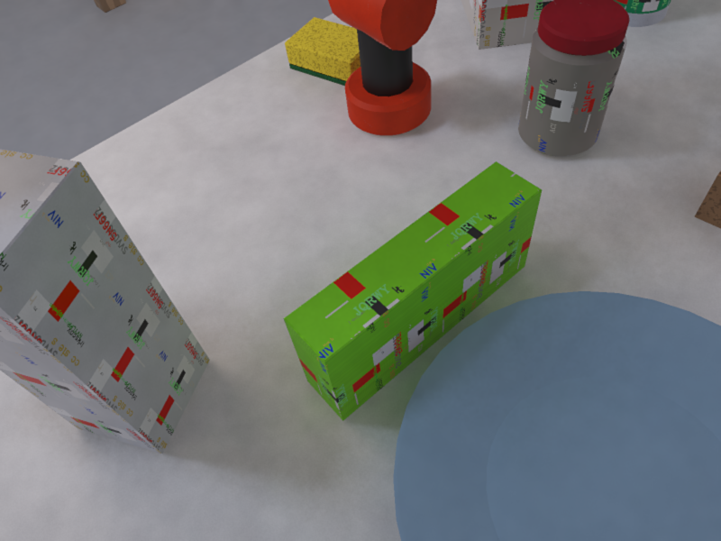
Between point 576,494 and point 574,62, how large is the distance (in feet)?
1.003

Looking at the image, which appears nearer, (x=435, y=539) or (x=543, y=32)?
(x=435, y=539)

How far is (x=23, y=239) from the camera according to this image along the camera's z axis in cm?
23.8

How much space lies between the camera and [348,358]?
1.073 ft

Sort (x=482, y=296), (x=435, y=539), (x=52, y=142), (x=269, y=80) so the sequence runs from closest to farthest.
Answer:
(x=435, y=539), (x=482, y=296), (x=269, y=80), (x=52, y=142)

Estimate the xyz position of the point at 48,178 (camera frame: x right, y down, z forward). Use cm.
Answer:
(-14.0, -4.1, 25.4)

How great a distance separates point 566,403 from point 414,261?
5.42 inches

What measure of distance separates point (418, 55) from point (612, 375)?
0.405 meters

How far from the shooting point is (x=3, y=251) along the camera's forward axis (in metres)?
0.230

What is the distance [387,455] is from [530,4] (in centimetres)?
47.3

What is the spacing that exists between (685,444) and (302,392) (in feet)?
0.800

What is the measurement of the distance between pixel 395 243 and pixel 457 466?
0.463ft

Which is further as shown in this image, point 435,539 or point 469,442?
point 469,442

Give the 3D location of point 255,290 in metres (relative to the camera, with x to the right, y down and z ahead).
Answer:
(-0.083, 0.016, 0.450)

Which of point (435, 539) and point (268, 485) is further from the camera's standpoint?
point (268, 485)

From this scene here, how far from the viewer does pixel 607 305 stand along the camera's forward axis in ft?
1.268

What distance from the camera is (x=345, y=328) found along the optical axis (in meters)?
0.321

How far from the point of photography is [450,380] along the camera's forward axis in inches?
14.47

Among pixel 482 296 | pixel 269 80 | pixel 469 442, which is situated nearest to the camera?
pixel 469 442

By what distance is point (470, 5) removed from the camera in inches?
24.70

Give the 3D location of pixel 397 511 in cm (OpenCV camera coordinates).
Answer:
(2.1, 13.5, 31.8)

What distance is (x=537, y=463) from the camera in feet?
1.135

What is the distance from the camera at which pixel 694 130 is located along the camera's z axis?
510mm
